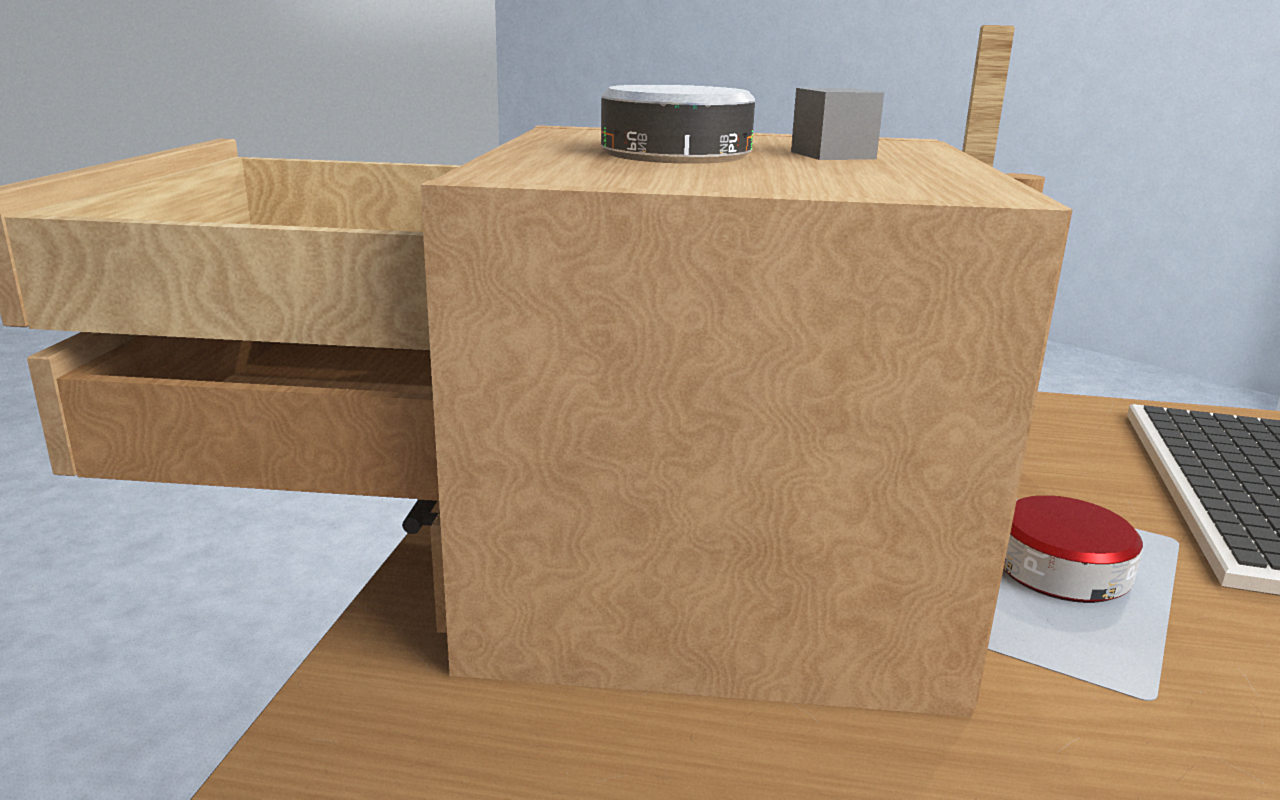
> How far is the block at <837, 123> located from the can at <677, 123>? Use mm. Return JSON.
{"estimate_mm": 96}
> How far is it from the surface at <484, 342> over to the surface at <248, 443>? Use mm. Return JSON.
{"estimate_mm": 149}
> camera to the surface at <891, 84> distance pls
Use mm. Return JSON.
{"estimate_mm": 3871}
